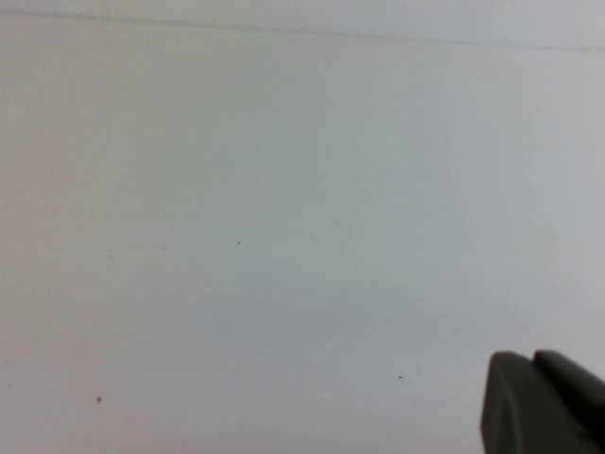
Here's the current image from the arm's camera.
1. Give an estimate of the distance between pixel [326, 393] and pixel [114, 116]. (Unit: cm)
approximately 26.0 centimetres
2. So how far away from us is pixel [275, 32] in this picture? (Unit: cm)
approximately 53.6 centimetres
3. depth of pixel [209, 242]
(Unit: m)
approximately 0.329 metres
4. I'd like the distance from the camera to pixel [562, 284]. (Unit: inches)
approximately 13.0 inches
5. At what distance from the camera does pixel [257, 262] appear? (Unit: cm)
approximately 32.2 centimetres
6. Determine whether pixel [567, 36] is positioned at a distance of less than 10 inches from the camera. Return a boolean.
false
